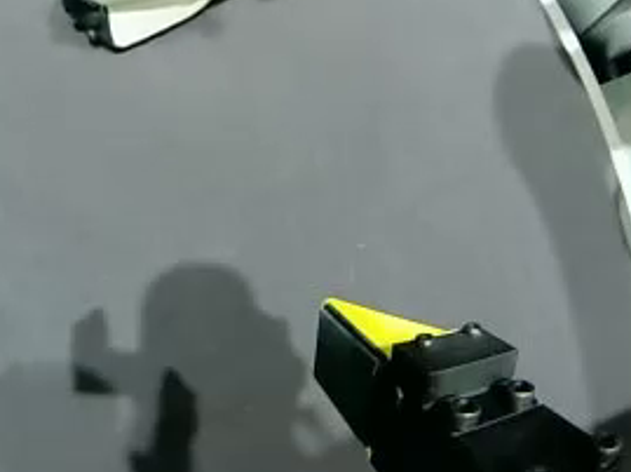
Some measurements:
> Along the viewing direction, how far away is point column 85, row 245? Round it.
Roughly 11 inches.
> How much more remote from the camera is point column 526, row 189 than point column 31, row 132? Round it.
Roughly 5 inches.
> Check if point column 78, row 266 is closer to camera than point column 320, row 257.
Yes.
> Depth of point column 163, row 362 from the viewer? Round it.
Roughly 11 inches.
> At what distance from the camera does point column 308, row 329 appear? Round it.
Roughly 12 inches.
